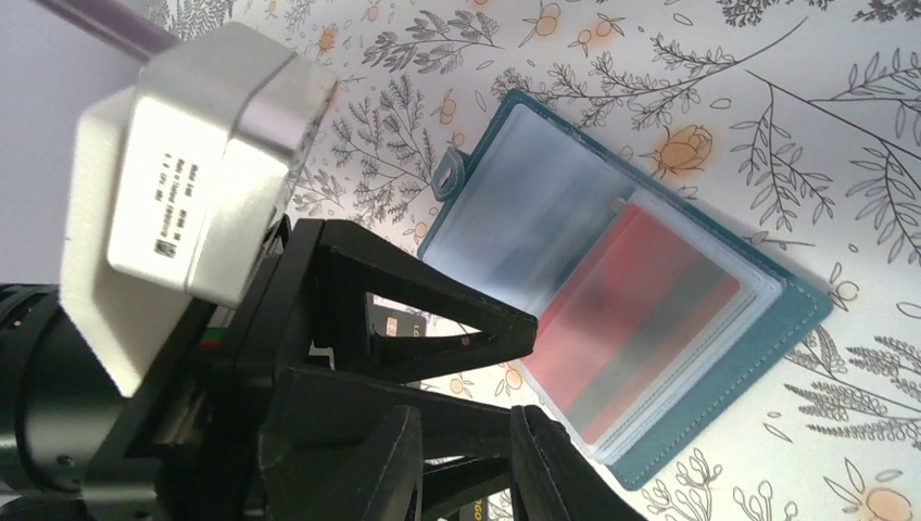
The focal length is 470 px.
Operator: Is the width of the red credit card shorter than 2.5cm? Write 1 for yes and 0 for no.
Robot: 0
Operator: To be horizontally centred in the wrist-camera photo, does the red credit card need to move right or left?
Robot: left
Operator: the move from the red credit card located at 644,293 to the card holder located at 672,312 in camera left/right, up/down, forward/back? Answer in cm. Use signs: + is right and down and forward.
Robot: [0.8, 0.6, -0.7]
